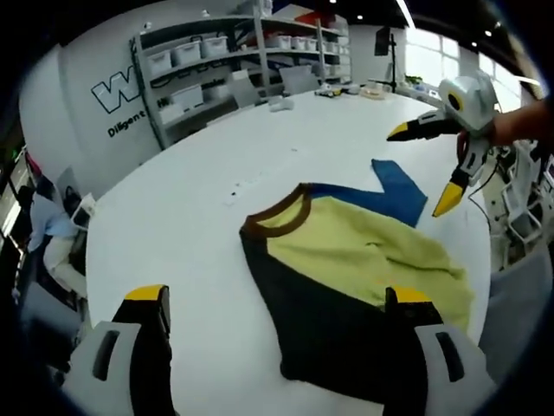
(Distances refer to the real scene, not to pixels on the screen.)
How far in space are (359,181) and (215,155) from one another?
44.6cm

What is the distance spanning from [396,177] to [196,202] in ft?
1.583

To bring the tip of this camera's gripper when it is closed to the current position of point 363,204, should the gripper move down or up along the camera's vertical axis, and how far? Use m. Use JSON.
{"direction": "up", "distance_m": 0.056}

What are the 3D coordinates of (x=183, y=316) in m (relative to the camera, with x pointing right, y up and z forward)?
(-0.147, -0.164, 0.213)

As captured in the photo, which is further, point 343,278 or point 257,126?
point 257,126

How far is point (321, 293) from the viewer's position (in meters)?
0.215

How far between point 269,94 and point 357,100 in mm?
1579

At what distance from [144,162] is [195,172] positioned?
2078 mm

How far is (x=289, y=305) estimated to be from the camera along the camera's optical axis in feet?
0.643

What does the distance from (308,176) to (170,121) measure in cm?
176.0

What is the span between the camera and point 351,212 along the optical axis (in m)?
0.295

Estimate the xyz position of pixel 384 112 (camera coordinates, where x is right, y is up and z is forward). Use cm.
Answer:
(56.8, 52.2, 79.0)

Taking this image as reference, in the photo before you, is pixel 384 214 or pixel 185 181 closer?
pixel 384 214

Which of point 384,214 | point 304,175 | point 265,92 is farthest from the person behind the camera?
point 265,92

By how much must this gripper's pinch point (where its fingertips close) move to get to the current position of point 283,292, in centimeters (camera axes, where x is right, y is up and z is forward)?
(0.6, -5.5, 8.9)

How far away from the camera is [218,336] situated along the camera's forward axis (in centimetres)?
19.3

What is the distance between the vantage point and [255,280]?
23.6 centimetres

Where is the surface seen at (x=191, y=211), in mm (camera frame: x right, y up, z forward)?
(-199, -9, 377)

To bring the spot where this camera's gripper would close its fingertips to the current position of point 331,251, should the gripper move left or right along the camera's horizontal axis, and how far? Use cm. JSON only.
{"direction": "right", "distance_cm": 8.0}

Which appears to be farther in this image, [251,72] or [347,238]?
[251,72]

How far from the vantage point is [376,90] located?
1.193 m

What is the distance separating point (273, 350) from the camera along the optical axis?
178mm

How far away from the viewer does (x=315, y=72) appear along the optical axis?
288.2 cm

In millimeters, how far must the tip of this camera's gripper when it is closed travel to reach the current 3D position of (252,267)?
137

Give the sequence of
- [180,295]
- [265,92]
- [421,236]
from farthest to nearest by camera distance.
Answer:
1. [265,92]
2. [180,295]
3. [421,236]

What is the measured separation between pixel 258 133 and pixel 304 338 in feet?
2.165

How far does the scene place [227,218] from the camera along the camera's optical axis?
34.9cm
